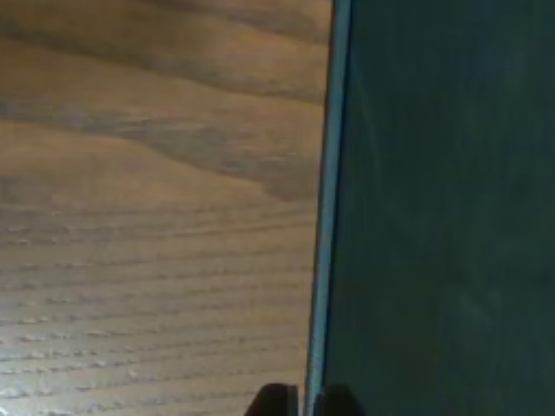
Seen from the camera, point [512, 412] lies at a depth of 11.9 centimeters.
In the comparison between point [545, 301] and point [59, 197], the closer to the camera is point [545, 301].
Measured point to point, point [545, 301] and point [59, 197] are 9.4 centimeters apart.
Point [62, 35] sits 13.8 centimeters from the camera.
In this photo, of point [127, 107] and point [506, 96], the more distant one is point [127, 107].
